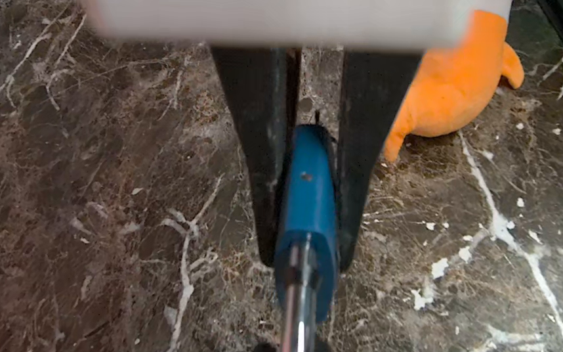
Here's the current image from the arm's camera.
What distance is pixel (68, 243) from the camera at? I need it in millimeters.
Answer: That's 349 millimeters.
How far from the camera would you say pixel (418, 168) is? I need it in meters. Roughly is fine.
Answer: Looks like 0.34 meters.
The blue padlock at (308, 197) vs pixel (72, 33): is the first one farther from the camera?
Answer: No
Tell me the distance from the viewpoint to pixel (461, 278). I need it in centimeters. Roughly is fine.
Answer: 29 centimeters.
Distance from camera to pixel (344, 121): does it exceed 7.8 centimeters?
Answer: Yes
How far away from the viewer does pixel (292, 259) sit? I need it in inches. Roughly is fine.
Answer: I'd say 4 inches.
